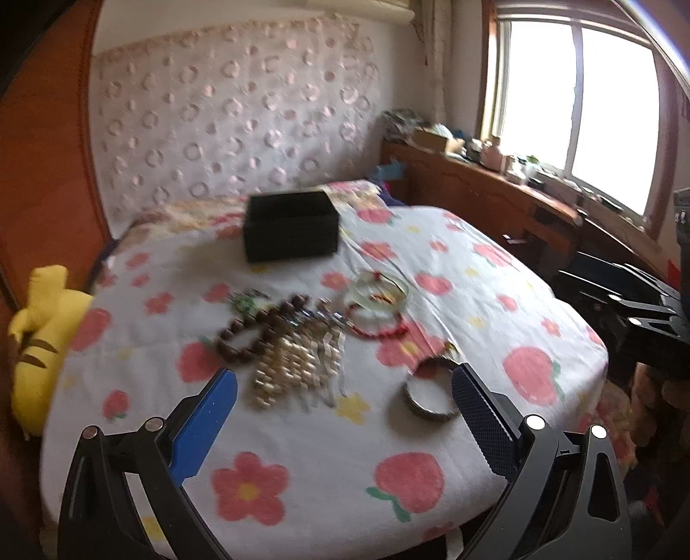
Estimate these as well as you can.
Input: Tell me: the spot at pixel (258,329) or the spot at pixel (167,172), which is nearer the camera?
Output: the spot at pixel (258,329)
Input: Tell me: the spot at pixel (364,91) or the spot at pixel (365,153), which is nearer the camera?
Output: the spot at pixel (364,91)
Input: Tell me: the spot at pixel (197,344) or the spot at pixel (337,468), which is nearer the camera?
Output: the spot at pixel (337,468)
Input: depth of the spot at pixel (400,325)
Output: 26.0 cm
